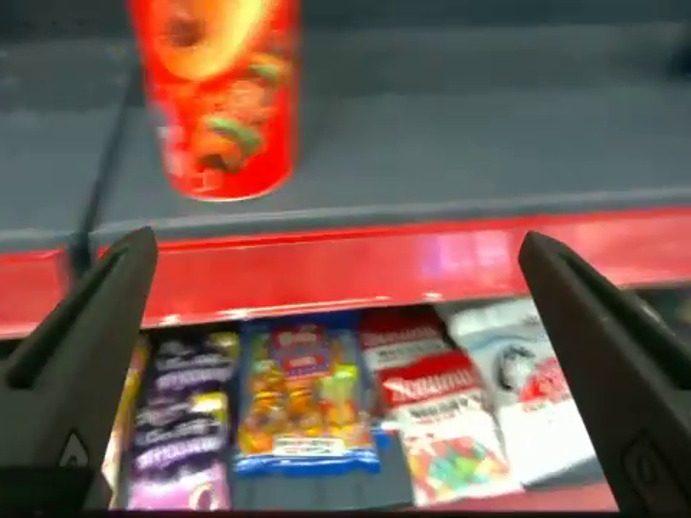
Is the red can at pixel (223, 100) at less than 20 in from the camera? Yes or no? Yes
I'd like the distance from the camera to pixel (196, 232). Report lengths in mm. 244 mm from the camera.
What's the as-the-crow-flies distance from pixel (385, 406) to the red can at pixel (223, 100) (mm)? Straight line: 450 mm.
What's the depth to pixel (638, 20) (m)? It's roughly 0.522 m from the lens.
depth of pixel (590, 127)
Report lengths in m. Approximately 0.341 m.
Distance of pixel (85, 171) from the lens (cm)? I'd say 26.3 cm.
